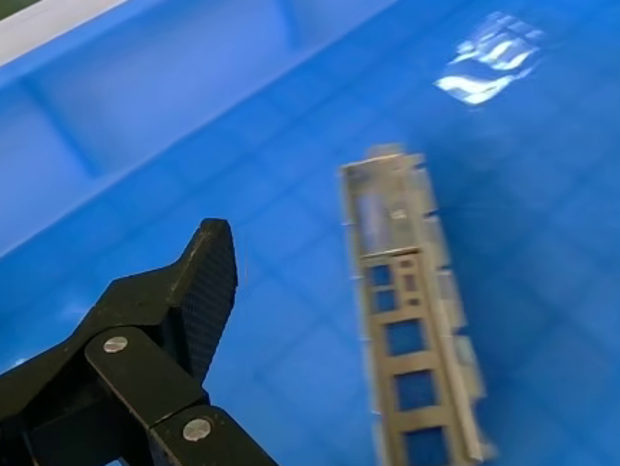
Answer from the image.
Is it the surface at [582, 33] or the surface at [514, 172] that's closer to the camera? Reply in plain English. Looking at the surface at [582, 33] and the surface at [514, 172], the camera sits closer to the surface at [514, 172].
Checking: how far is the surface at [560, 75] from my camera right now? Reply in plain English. The scene depth at the surface at [560, 75] is 31.7 centimeters.
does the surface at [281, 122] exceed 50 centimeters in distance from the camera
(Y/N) N.
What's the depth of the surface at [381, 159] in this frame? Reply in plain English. The depth of the surface at [381, 159] is 26.9 centimeters.
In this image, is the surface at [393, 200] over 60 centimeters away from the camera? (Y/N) N.
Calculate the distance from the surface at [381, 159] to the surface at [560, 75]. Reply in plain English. The distance from the surface at [381, 159] to the surface at [560, 75] is 12.6 centimeters.
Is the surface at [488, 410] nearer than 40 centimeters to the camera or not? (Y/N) Y.
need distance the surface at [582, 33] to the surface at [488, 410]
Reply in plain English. From the surface at [582, 33] to the surface at [488, 410] it is 22.7 centimeters.
